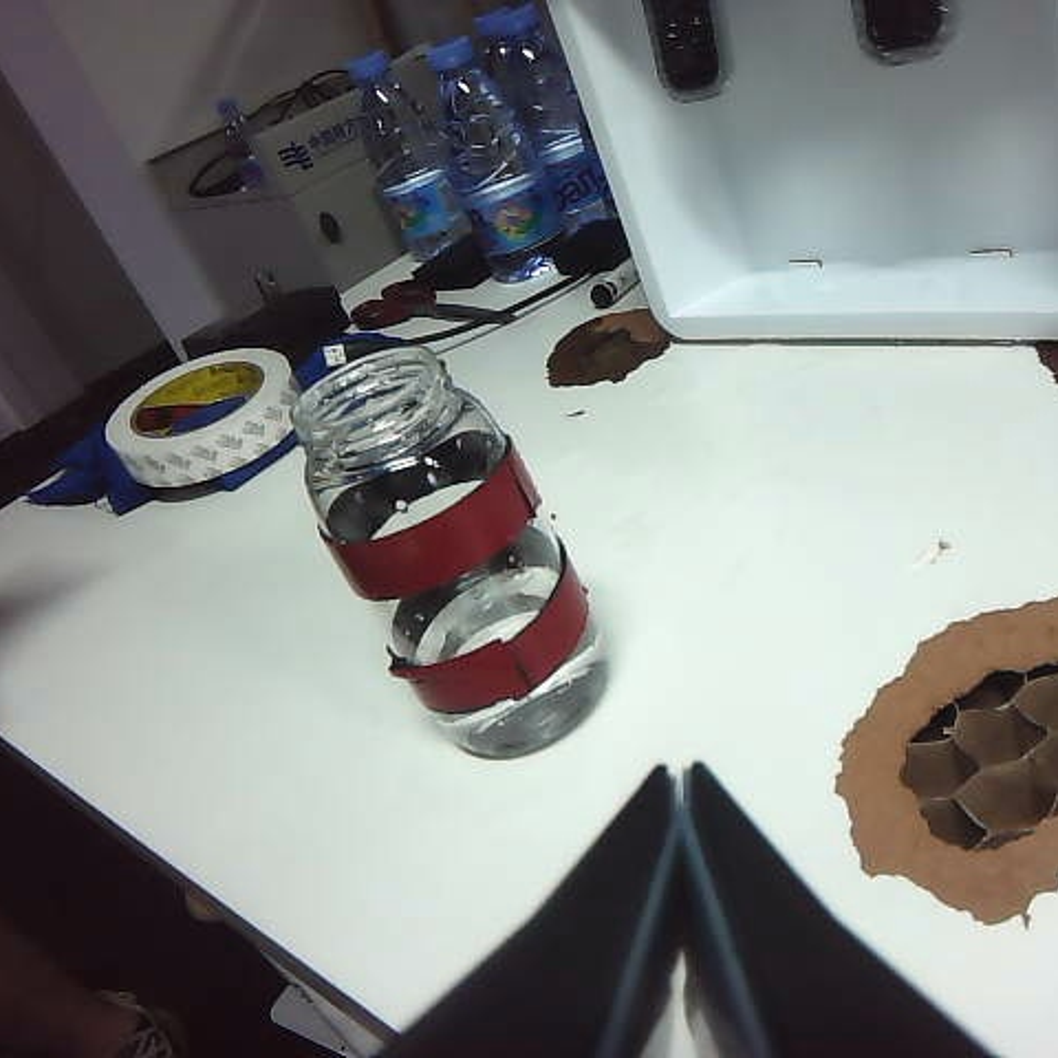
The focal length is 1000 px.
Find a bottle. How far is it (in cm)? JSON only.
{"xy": [499, 177], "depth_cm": 72.0}
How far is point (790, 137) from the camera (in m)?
0.482
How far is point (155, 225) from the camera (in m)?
2.238
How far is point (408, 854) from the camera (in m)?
0.311
